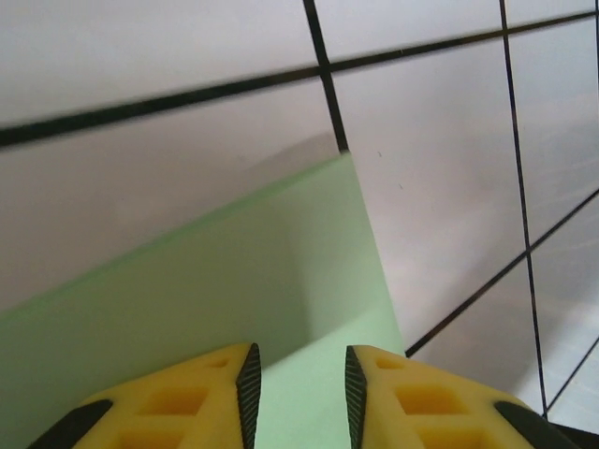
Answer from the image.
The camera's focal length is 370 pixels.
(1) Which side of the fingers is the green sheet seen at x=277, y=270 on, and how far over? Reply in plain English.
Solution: The lateral move that lines the hand up with the green sheet is 0.3 inches to the left.
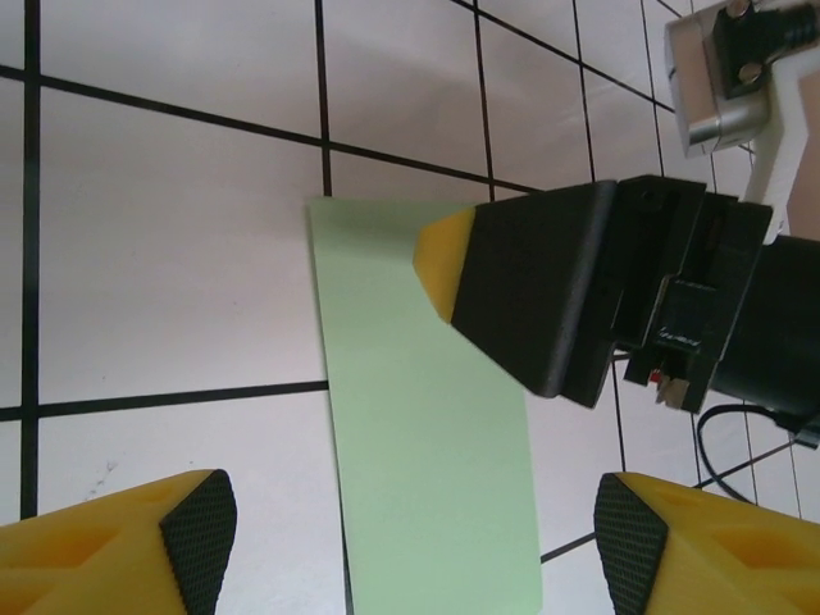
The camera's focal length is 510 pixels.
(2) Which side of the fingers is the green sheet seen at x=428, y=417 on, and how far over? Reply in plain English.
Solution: The lateral move that lines the hand up with the green sheet is 0.3 inches to the right.
